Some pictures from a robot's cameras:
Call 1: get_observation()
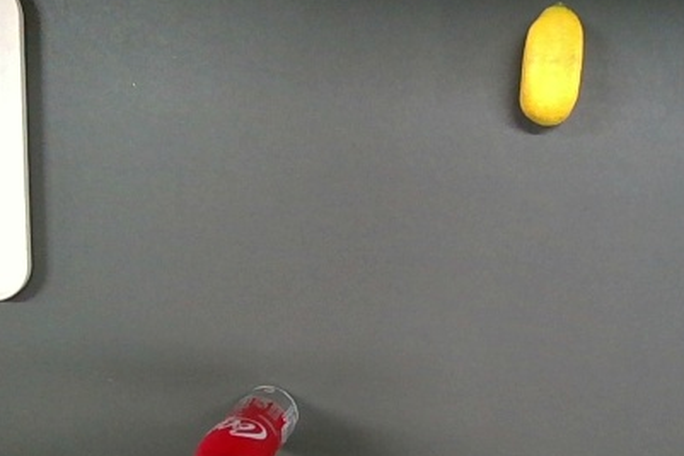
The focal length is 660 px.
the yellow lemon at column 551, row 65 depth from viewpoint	493 mm
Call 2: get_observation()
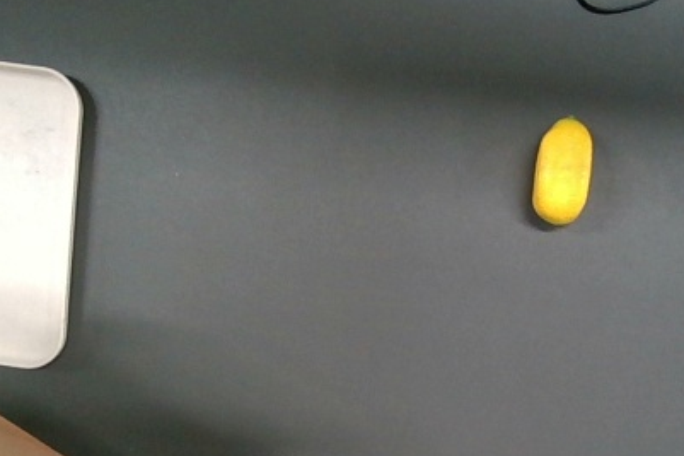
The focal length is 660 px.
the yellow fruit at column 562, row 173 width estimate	48 mm
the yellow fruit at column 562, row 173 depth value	539 mm
